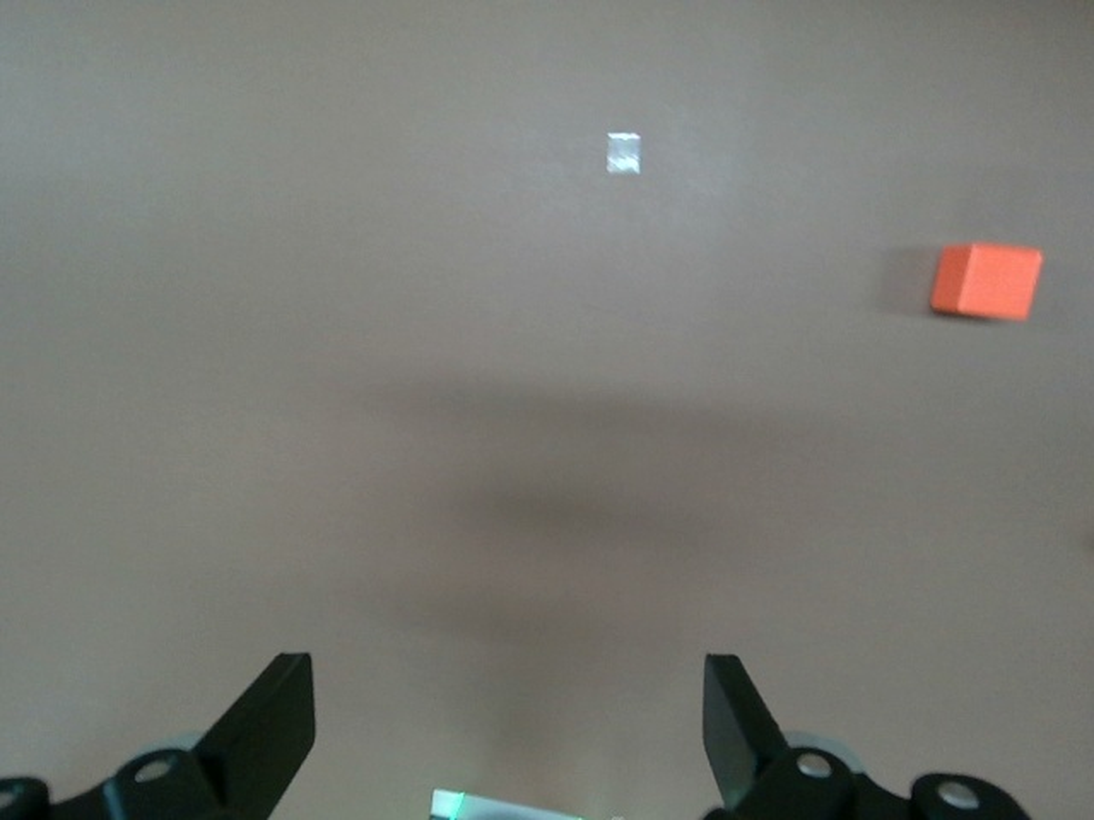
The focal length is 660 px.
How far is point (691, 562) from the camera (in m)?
0.603
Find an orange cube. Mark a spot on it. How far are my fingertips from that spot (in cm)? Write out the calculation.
Where the fingertips would meet: at (510, 667), depth ≈ 16.4 cm
Orange cube: at (985, 281), depth ≈ 47.7 cm
Ahead = object depth − fingertip depth = 47.7 − 16.4 = 31.3 cm
Right of the fingertips ≈ 32.5 cm
Down from the fingertips ≈ -16.1 cm
Straight-line distance = √(ahead² + right² + down²) = √(31.3² + 32.5² + (-16.1)²) = 47.9 cm
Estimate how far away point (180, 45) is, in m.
0.544
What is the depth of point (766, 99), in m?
0.509
